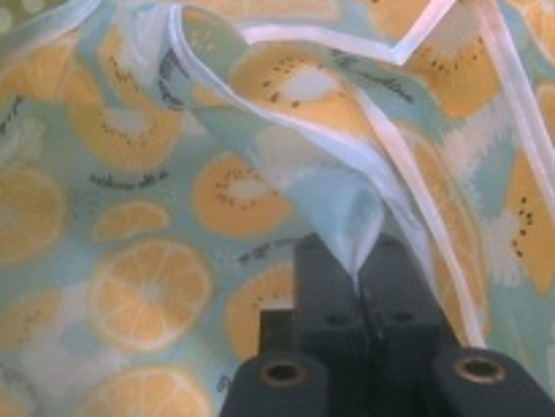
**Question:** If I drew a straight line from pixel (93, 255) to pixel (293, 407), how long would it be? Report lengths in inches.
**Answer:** 7.4 inches

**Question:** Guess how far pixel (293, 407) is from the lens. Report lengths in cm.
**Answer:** 6.4 centimeters

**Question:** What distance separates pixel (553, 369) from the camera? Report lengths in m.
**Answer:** 0.185 meters

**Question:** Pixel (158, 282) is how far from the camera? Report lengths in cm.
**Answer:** 23.0 centimeters

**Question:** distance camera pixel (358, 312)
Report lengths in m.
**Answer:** 0.086 meters

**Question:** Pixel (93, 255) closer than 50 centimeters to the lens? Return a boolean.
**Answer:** true

